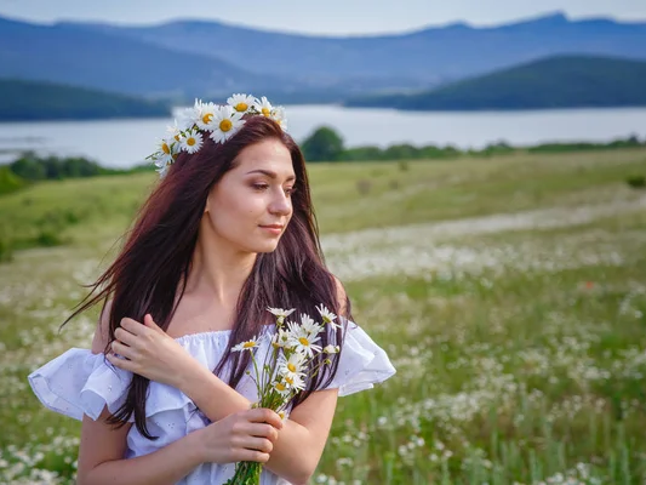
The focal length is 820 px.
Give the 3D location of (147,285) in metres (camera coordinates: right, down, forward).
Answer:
(-0.65, 0.16, 3.01)

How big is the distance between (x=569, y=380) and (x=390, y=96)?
102ft

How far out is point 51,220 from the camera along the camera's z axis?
1053 inches

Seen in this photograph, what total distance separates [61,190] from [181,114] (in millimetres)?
27721

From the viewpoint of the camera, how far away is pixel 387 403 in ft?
22.8

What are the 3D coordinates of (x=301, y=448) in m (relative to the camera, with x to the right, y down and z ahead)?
(-0.08, 0.71, 2.83)

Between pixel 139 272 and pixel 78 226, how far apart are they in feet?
82.1

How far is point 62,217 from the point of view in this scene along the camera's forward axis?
26977mm

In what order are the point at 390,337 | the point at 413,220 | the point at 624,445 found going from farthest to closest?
the point at 413,220 > the point at 390,337 > the point at 624,445

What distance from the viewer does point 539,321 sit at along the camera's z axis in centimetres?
955

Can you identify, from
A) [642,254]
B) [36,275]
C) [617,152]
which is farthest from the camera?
[617,152]

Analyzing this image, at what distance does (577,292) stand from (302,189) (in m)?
8.46

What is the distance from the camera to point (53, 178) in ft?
101

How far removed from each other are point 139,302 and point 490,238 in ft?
49.2

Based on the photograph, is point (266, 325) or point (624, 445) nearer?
point (266, 325)

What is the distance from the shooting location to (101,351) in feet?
10.0

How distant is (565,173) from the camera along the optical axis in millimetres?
28759

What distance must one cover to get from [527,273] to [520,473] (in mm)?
7504

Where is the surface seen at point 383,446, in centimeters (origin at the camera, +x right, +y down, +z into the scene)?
(45, 151, 605)

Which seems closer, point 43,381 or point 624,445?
point 43,381

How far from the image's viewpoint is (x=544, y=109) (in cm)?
3907

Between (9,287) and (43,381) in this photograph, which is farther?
(9,287)

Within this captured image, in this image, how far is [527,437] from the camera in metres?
6.14
